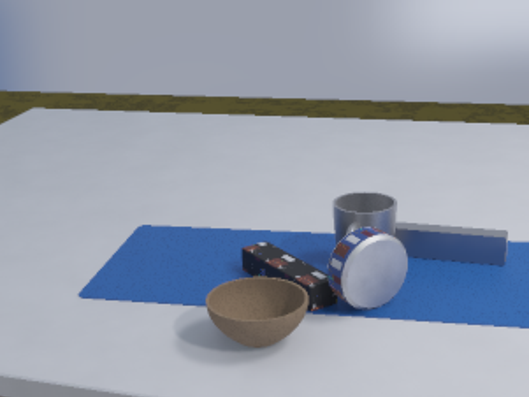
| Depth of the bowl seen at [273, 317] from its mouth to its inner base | 41 mm |
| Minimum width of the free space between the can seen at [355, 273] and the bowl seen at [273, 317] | 40 mm |
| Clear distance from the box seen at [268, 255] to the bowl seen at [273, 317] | 24 mm |
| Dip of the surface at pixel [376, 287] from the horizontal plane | 90° |
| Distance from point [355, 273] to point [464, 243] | 193 mm |
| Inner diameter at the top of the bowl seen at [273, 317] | 97 mm |
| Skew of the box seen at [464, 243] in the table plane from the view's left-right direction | 18° |
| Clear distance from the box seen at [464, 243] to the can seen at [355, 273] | 96 mm |
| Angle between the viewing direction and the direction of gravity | 70° |
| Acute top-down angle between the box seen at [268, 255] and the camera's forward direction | 33° |
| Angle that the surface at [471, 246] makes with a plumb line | 0° |
